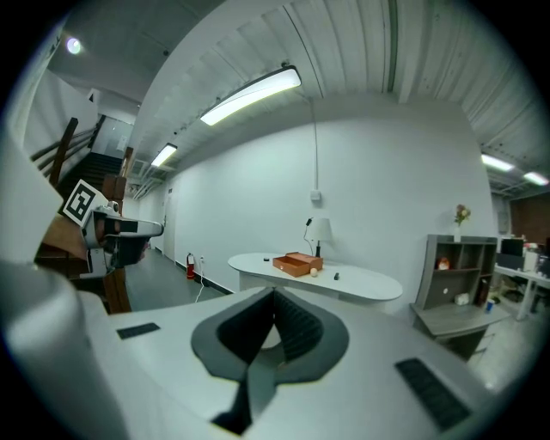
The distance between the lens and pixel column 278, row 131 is 1.40 meters.
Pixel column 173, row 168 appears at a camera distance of 2.80 meters.
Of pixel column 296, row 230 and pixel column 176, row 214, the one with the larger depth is pixel column 176, row 214.
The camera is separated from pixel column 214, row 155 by 1.99 meters.
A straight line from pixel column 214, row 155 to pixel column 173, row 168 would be 1.89 meters long.
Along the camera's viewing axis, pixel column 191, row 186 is 2.30 meters out.
